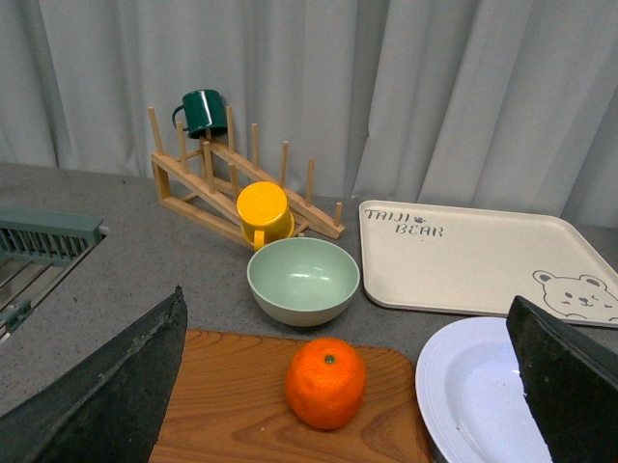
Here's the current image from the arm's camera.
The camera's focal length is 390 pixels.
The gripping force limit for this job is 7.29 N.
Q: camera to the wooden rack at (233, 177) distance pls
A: Measured from the camera, the wooden rack at (233, 177) is 0.556 m away.
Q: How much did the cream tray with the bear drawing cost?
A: The photo doesn't show what the tray cost, so I can't tell.
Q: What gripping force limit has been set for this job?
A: 7.29 N
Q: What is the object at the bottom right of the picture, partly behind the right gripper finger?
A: A white plate
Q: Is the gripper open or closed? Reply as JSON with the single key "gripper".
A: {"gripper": "open"}
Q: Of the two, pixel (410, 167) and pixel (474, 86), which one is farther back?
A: Ranking pixel (410, 167) and pixel (474, 86) by depth, the farther comes out as pixel (410, 167).
